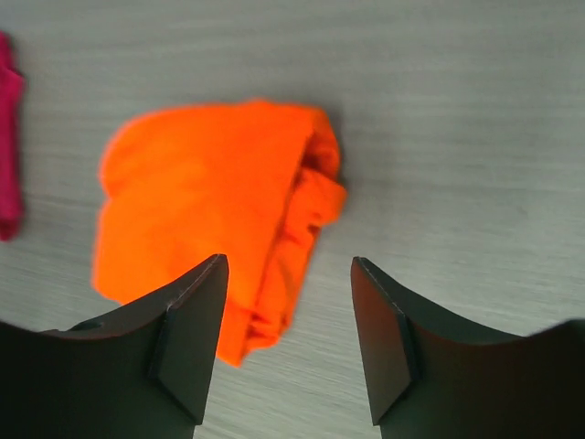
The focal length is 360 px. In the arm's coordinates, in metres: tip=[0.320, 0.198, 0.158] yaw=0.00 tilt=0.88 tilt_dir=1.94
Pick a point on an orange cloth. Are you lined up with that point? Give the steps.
Orange cloth: pixel (234, 180)
Going straight down, the gripper lands at: (360, 231)
Gap right in the image: about -0.078 m
Gap up in the image: about 0.037 m
Image right, in the arm's axes = (cos(yaw), sin(yaw)) = (cos(0.00), sin(0.00)) = (1.000, 0.000)
Image up, in the arm's axes = (-sin(yaw), cos(yaw)) = (0.000, 1.000)
Move = gap right * image right + gap up * image up = -0.078 * (1.000, 0.000) + 0.037 * (0.000, 1.000) = (-0.078, 0.037) m
Goal = tip + move = (0.320, 0.198) + (-0.078, 0.037) = (0.242, 0.235) m
Distance to move = sqrt((-0.078)^2 + 0.037^2) = 0.086 m
Lined up (within 0.02 m)? 0.086 >= 0.02, so no
